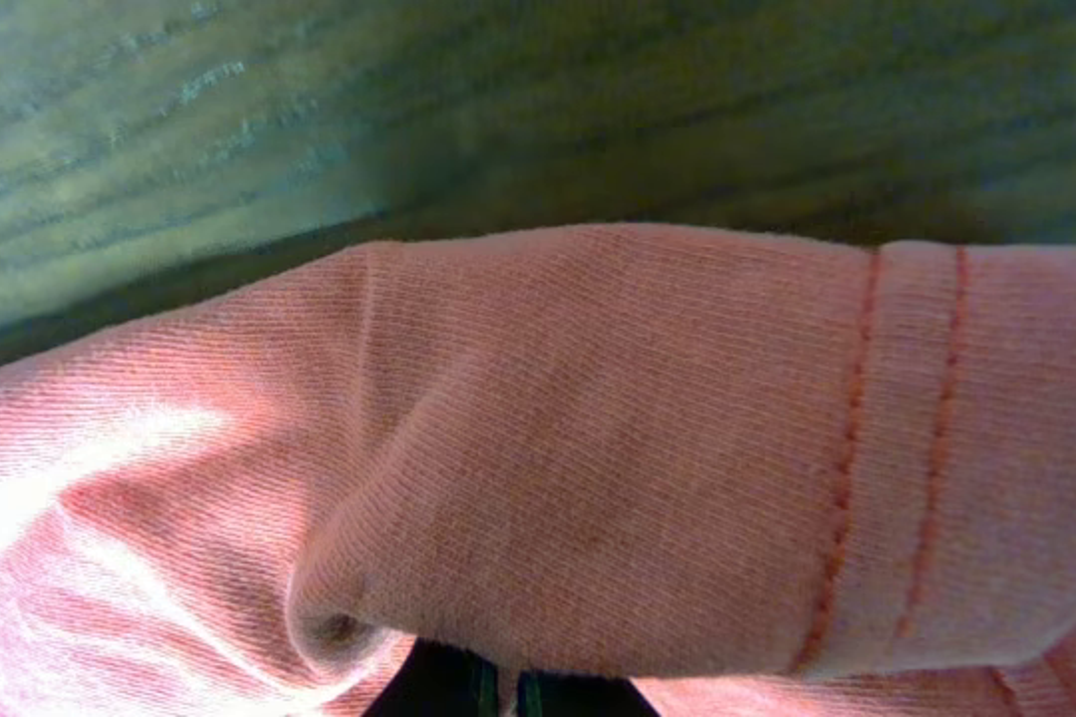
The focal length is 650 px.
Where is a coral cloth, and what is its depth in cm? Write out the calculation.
Pixel: (742, 461)
Edges: (509, 667), (510, 233)
Apparent span = sqrt((510 - 509)^2 + (667 - 233)^2) = 434 px
Actual span ≈ 4.7 cm
Depth = focal length * actual span / apparent span = 650 * 4.7 / 434 = 7.0 cm
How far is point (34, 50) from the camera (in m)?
0.08
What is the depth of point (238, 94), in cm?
7.6
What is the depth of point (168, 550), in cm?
9.4
